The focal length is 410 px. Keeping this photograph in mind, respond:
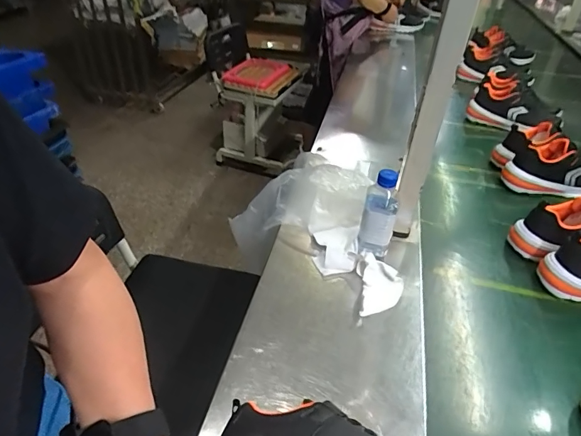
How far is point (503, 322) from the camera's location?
0.674 m

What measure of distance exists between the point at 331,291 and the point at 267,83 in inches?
56.00

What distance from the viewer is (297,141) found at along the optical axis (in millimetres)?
2291

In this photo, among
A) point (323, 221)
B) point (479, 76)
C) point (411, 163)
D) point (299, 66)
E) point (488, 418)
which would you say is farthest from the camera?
point (299, 66)

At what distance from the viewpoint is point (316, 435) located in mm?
420

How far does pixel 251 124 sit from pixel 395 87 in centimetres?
82.8

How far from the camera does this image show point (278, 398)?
1.738 feet

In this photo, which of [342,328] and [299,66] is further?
[299,66]

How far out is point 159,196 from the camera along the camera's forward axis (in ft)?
6.882

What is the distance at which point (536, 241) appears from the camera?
30.23 inches

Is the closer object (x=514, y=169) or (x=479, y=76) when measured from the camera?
(x=514, y=169)

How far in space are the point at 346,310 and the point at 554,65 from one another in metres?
1.796

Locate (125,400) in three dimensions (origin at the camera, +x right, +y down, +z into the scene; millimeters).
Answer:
(-127, 141, 318)

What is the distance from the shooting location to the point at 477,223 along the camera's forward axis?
2.920 feet

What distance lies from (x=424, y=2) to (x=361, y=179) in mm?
1938

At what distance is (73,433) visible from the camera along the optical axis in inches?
13.65

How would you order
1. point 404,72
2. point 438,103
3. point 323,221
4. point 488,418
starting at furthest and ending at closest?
point 404,72, point 323,221, point 438,103, point 488,418

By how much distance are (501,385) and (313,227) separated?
39.8 cm

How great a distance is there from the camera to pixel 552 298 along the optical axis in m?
0.723

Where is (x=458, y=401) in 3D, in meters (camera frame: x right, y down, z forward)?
(0.227, 0.249, 0.559)

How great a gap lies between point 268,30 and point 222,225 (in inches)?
47.36

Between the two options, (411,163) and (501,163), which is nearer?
(411,163)

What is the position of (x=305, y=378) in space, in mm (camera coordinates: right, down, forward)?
(20, 214, 550)
